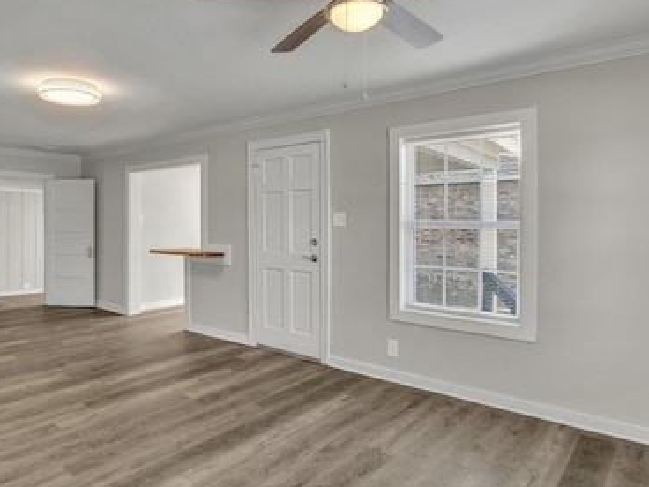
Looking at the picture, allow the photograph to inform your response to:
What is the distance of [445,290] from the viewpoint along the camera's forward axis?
389cm

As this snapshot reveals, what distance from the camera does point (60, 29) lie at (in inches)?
95.8

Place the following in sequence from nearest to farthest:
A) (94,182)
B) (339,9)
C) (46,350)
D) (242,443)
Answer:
(339,9) < (242,443) < (46,350) < (94,182)

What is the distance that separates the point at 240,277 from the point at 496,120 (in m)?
2.91

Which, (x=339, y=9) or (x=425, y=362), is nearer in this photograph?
(x=339, y=9)

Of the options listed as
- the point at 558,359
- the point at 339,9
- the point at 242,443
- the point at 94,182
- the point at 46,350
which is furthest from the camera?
the point at 94,182

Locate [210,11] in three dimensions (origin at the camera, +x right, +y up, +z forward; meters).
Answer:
(-0.59, 1.18, 2.33)

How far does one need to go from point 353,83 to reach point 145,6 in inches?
72.0

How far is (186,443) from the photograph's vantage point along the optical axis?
2.77 metres

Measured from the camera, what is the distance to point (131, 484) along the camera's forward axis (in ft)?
7.59

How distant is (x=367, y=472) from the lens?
2.61 m

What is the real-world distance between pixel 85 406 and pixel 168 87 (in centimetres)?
245

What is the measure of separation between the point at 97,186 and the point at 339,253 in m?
4.49

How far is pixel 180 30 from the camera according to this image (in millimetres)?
2550

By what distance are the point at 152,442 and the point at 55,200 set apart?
5290 mm

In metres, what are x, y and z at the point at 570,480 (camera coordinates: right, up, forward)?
(1.21, -1.19, 2.67)

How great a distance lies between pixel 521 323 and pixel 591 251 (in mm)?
640

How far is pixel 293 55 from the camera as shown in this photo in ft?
10.0

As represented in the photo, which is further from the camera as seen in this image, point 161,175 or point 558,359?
point 161,175

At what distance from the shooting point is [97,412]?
3129 mm

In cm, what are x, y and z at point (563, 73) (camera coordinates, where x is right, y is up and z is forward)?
(151, 111, 329)

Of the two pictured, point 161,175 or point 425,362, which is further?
point 161,175

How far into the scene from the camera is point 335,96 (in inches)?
161
